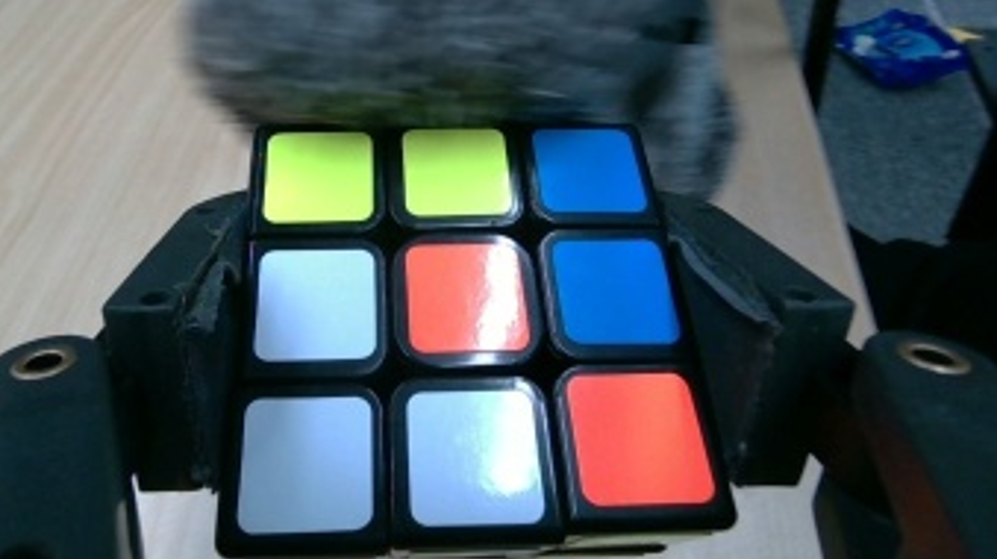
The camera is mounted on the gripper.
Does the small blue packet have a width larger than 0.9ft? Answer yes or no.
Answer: No
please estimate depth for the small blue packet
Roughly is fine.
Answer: Roughly 4ft
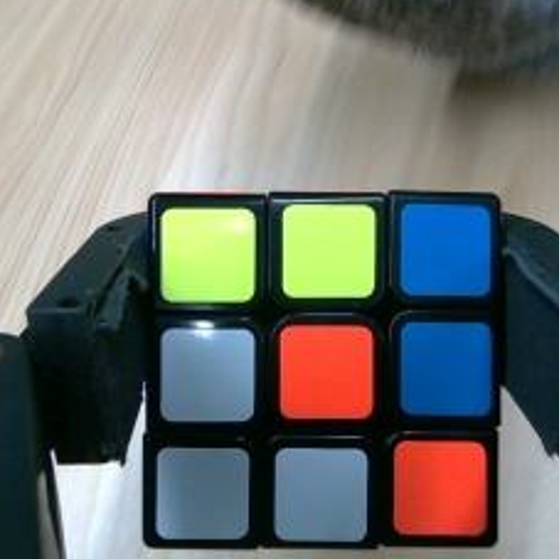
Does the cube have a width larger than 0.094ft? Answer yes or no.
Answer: No
